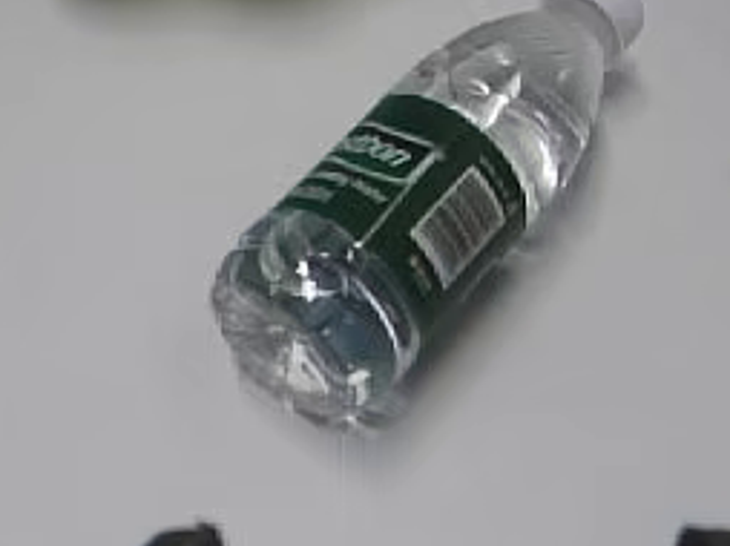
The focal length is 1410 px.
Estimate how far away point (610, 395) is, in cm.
40.7
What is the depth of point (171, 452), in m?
0.396
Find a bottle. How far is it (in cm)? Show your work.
Pixel: (418, 208)
Endpoints: (350, 131), (514, 257)
Size in the image = √((514 - 350)² + (257 - 131)²) = 207 px
Physical size ≈ 6.1 cm
Distance from the camera = focal length · physical size / size in the image = 1410 · 6.1 / 207 = 41.6 cm
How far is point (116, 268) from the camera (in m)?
0.437
